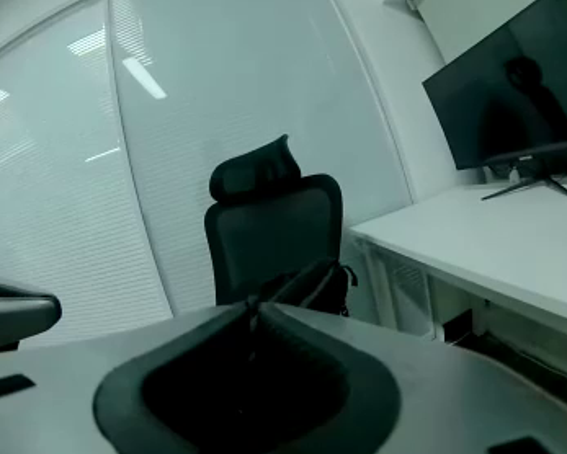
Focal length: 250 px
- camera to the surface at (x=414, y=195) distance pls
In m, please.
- 1.121 metres.
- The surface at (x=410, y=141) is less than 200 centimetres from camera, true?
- Yes.
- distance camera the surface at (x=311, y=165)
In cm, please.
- 106.6 centimetres.
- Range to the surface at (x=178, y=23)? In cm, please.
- 89.7 centimetres.
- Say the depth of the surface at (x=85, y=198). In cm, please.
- 93.7 centimetres.
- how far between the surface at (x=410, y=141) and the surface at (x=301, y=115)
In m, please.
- 0.545 metres.
